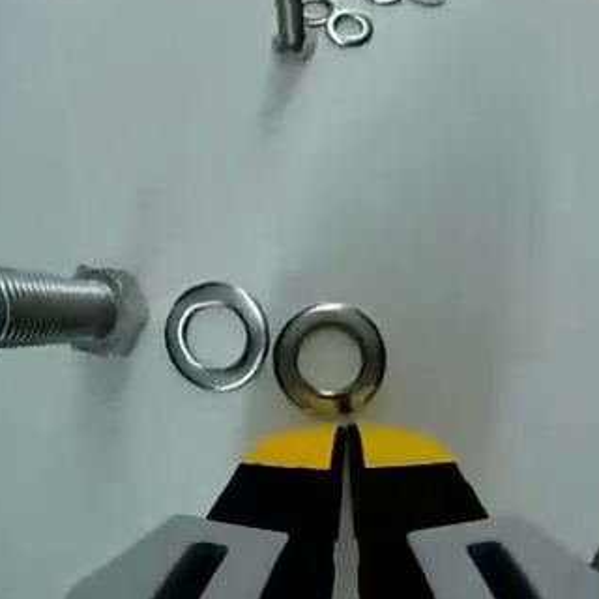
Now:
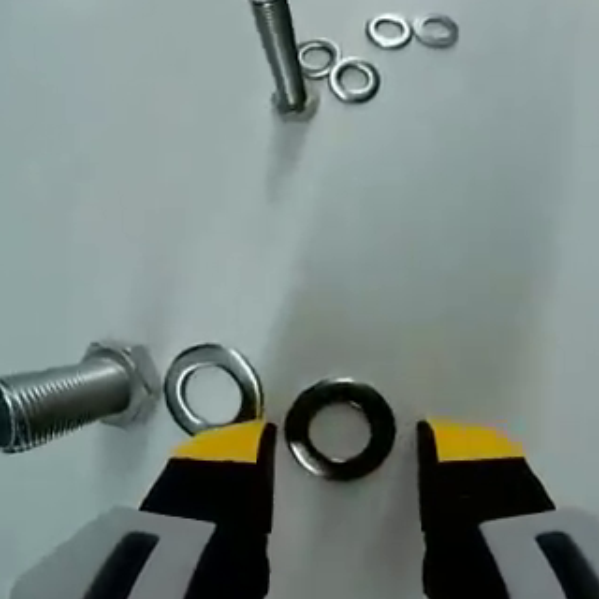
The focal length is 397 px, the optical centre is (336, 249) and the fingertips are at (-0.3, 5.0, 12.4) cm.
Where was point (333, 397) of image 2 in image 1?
[323, 323]
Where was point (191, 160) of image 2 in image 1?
[192, 95]
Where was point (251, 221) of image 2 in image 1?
[248, 152]
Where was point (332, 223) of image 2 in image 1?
[325, 159]
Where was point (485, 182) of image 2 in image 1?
[471, 125]
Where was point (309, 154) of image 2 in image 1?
[305, 92]
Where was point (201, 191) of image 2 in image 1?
[200, 124]
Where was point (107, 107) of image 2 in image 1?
[111, 51]
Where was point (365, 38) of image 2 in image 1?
out of view
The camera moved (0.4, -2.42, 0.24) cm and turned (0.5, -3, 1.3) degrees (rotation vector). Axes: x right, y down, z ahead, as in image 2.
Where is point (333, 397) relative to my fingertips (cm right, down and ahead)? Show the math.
Match in image 1: (323, 323)
Lens distortion: too large to triangulate
Depth by eye: about 12.7 cm
Right of the camera: about -0.1 cm
Down from the camera: about 5.0 cm
Offset = (right, down, depth) - fingertips = (-0.1, 5.0, 12.7) - (-0.3, 5.0, 12.4) = (0.2, 0.0, 0.3) cm
Would the fingertips close on that exact spot? yes
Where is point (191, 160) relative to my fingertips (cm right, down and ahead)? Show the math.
Match in image 1: (192, 95)
Lens distortion: too large to triangulate
Depth by eye: about 14.2 cm
Right of the camera: about -5.5 cm
Down from the camera: about -3.4 cm
Offset = (right, down, depth) - fingertips = (-5.5, -3.4, 14.2) - (-0.3, 5.0, 12.4) = (-5.2, -8.4, 1.8) cm
Would the fingertips close on that exact spot? no
